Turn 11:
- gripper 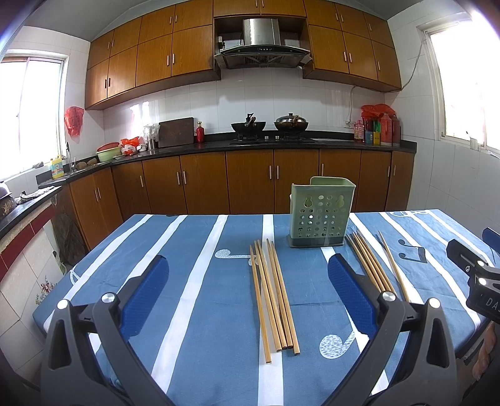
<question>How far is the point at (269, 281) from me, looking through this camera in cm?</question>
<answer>30.9</answer>
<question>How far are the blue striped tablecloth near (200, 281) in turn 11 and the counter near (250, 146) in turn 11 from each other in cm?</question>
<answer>127.5</answer>
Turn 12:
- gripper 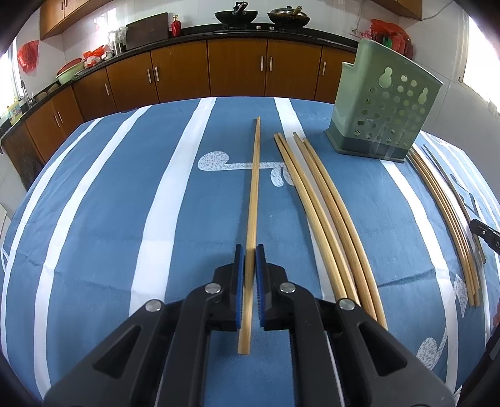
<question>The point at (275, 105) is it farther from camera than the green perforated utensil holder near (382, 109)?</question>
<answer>yes</answer>
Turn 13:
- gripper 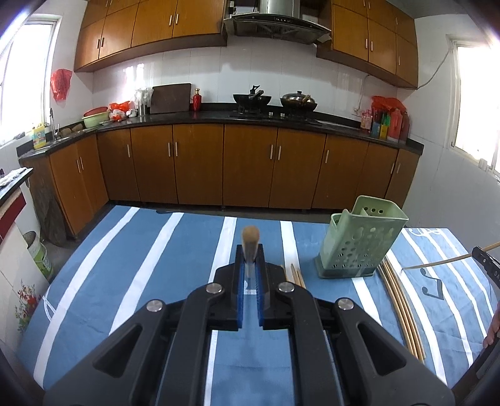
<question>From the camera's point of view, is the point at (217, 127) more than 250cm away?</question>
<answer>no</answer>
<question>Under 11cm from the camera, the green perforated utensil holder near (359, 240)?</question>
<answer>no</answer>
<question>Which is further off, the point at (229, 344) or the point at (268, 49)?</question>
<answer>point at (268, 49)</answer>
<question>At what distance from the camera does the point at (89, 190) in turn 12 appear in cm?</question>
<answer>16.7</answer>
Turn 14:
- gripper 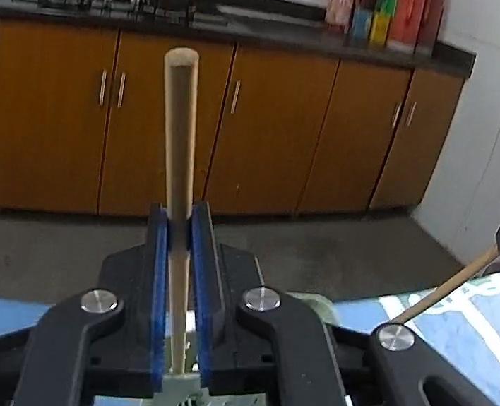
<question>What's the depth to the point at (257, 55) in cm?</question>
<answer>137.5</answer>
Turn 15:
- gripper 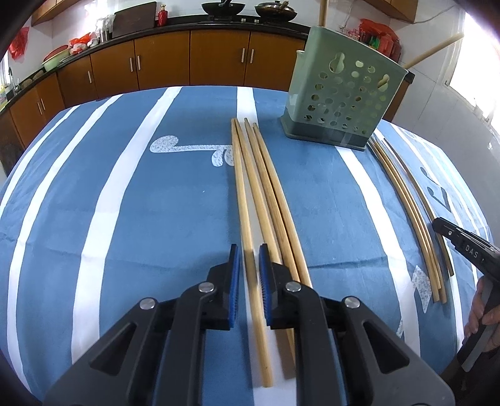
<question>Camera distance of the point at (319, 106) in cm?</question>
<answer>19.1</answer>
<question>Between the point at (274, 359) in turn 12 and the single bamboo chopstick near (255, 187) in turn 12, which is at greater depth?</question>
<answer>single bamboo chopstick near (255, 187) in turn 12</answer>
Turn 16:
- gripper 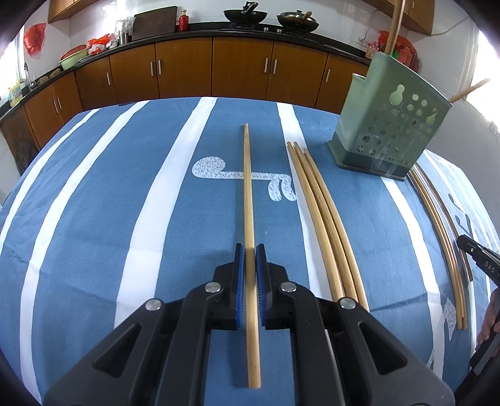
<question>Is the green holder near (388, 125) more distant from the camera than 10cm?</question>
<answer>yes</answer>
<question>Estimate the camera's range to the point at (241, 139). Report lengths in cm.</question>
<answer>22.0</answer>
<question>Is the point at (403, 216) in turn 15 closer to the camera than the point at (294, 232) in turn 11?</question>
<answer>yes</answer>
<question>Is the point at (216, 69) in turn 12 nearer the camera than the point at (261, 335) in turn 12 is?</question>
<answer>no</answer>
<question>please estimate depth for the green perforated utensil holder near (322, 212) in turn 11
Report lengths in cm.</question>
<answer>37.2</answer>
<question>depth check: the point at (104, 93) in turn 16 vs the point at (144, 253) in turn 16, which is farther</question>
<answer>point at (104, 93) in turn 16</answer>
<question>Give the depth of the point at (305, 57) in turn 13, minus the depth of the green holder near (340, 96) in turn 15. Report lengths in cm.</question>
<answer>125.1</answer>
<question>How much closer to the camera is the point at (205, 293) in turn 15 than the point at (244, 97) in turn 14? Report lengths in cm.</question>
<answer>136.9</answer>
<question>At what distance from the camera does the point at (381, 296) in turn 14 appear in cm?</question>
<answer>158.5</answer>
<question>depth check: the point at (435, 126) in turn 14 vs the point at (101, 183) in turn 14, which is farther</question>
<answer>point at (435, 126) in turn 14</answer>
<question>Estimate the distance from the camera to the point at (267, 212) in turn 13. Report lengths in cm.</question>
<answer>165.5</answer>
